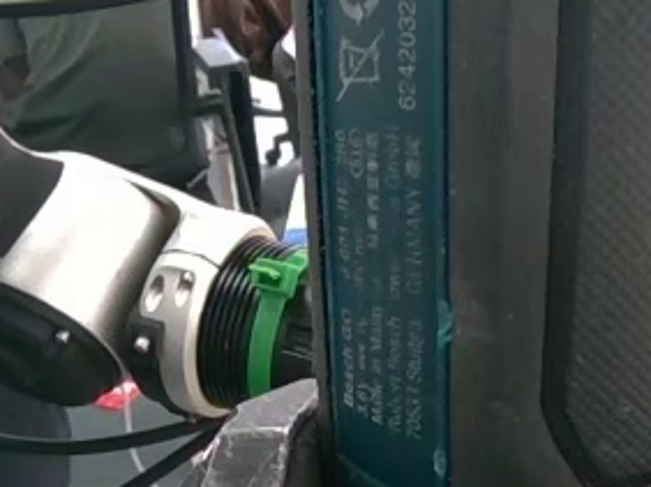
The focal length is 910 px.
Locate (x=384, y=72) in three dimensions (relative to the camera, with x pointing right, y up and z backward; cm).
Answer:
(0.4, 1.2, -6.3)

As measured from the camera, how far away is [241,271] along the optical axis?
276 millimetres

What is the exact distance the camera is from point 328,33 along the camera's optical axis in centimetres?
6.7

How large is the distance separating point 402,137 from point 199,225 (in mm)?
232

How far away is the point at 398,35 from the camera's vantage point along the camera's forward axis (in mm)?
62

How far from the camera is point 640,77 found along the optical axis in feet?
0.192

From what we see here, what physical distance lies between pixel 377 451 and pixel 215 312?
0.204 m

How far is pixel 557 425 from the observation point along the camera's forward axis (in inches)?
2.50

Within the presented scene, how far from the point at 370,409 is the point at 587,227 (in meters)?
0.022

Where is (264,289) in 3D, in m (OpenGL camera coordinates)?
(-0.016, -0.013, -0.269)

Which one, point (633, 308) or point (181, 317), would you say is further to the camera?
point (181, 317)

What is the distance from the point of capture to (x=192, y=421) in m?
0.300

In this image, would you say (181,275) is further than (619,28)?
Yes

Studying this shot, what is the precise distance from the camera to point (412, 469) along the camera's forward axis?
0.069 meters

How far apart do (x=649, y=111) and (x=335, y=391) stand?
33 millimetres

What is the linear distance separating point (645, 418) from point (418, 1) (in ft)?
0.111

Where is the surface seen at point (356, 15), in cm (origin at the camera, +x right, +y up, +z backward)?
(0.2, 1.6, -6.4)

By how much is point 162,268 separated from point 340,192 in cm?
22.3

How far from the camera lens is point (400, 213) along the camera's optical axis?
6.4 cm

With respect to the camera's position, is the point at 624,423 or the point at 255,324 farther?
the point at 255,324

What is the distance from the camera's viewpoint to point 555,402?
2.48 inches
